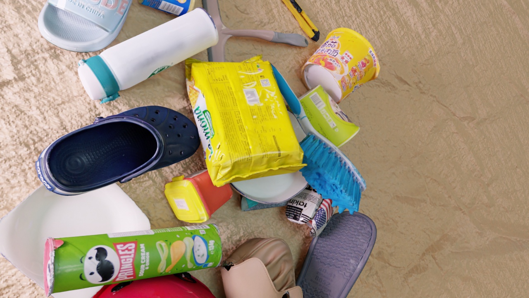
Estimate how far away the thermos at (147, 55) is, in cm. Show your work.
Edges: (83, 87), (216, 27)
Real size across the view ~ 23.2 cm
Size in the image = sqrt((216 - 83)**2 + (87 - 27)**2) = 146 px
Focal length ~ 380 px
Distance from the camera = focal length * real size / size in the image = 380 * 23.2 / 146 = 60.4 cm
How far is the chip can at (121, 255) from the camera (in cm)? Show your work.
Edges: (43, 267), (220, 237)
Real size across the view ~ 25.4 cm
Size in the image = sqrt((220 - 43)**2 + (267 - 237)**2) = 180 px
Distance from the camera = focal length * real size / size in the image = 380 * 25.4 / 180 = 53.6 cm
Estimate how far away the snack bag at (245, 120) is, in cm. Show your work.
Edges: (229, 62), (259, 177)
Real size across the view ~ 19.8 cm
Size in the image = sqrt((259 - 229)**2 + (177 - 62)**2) = 119 px
Distance from the camera = focal length * real size / size in the image = 380 * 19.8 / 119 = 63.2 cm
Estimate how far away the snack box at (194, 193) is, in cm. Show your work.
Edges: (164, 192), (233, 192)
Real size across the view ~ 11.3 cm
Size in the image = 233 - 164 = 69 px
Distance from the camera = focal length * real size / size in the image = 380 * 11.3 / 69 = 62.2 cm
